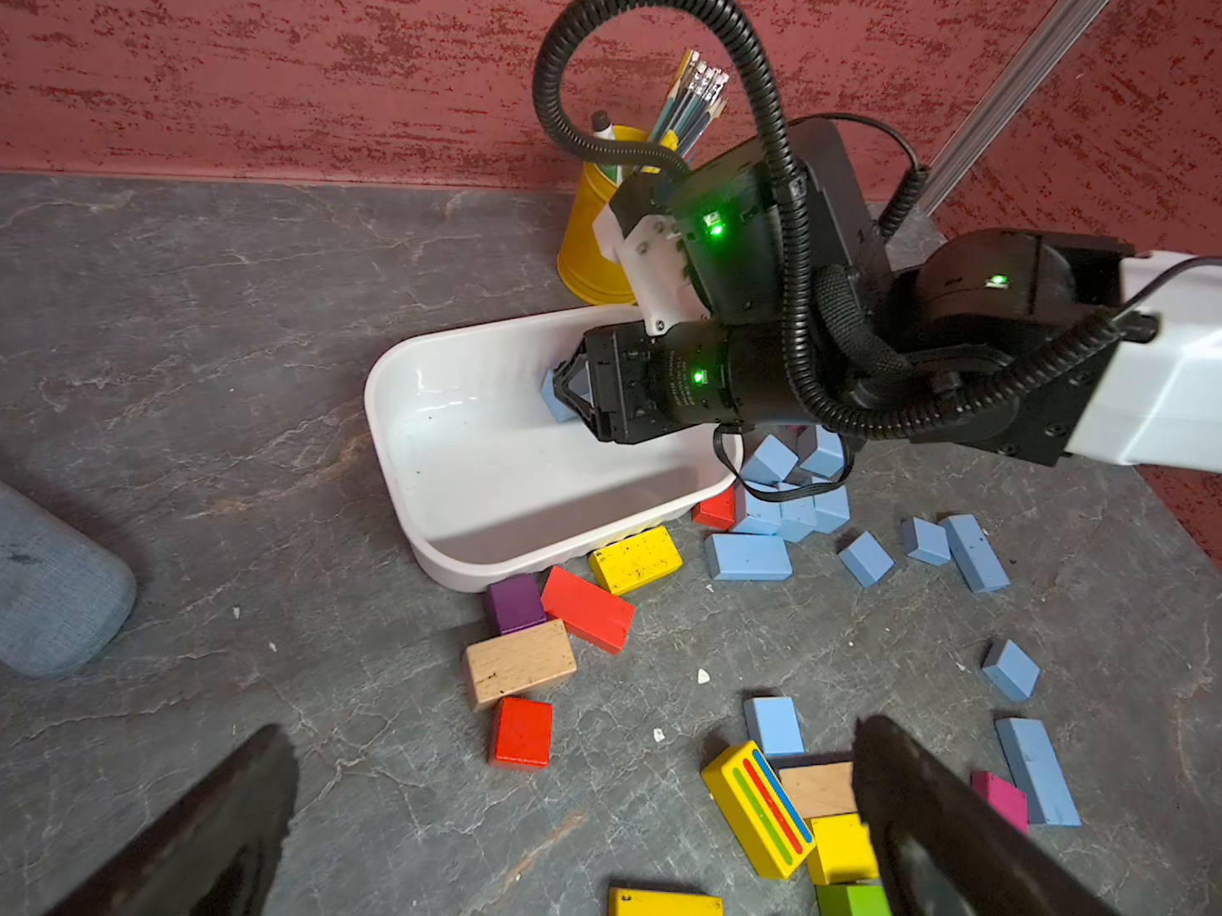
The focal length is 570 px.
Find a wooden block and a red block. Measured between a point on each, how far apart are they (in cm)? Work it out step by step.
Wooden block: pixel (522, 660), depth: about 32.3 cm
Red block: pixel (590, 608), depth: about 36.4 cm
Difference across the image: about 4.2 cm
Depth difference = 36.4 - 32.3 = 4.1 cm
Total distance = sqrt(difference across the image^2 + depth difference^2) = sqrt(4.2^2 + 4.1^2) = 5.9 cm
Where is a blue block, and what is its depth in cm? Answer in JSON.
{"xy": [1026, 744], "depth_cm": 39.5}
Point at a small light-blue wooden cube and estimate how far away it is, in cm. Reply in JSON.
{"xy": [1009, 667], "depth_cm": 42.6}
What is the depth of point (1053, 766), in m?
0.391
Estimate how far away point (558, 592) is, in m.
0.364
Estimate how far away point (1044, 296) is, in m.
0.199
